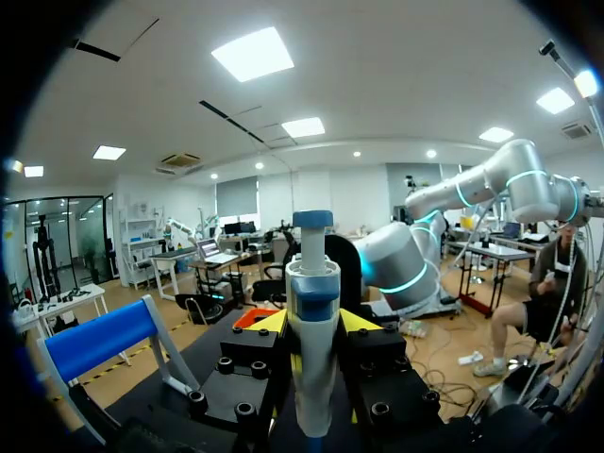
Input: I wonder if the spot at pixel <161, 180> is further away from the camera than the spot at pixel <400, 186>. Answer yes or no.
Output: No.
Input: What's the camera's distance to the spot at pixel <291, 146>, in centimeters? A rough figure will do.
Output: Around 372 cm.
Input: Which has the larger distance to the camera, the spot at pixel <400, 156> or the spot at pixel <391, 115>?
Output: The spot at pixel <400, 156>.
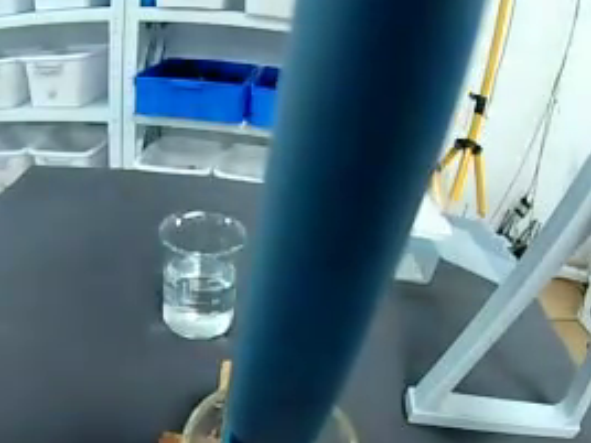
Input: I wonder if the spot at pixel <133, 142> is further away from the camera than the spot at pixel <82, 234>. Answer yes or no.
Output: Yes.
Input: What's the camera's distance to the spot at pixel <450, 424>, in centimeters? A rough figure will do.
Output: Around 31 cm.
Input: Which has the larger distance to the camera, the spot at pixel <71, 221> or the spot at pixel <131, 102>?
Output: The spot at pixel <131, 102>.
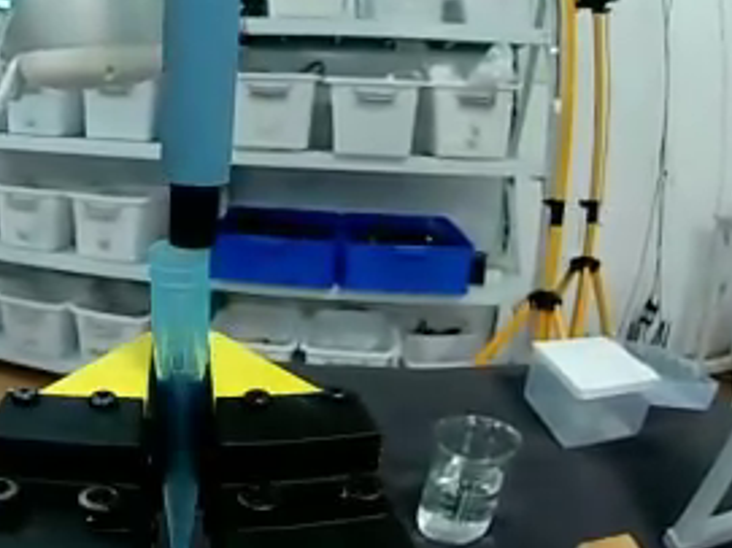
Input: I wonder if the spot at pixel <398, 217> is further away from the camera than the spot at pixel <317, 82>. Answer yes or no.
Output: Yes.
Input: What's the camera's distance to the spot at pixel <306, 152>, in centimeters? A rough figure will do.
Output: Around 171 cm.
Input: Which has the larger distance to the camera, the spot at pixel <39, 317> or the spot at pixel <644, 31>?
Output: The spot at pixel <644, 31>.
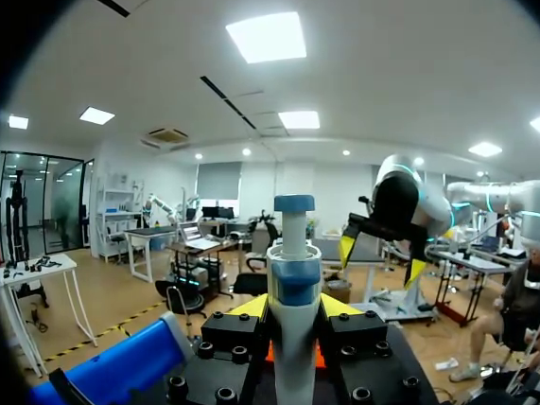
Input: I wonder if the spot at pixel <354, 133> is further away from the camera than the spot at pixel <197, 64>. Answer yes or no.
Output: Yes.
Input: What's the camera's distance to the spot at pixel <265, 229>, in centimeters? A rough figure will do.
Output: Around 373 cm.
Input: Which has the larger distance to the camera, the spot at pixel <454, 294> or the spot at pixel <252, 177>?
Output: The spot at pixel <252, 177>.
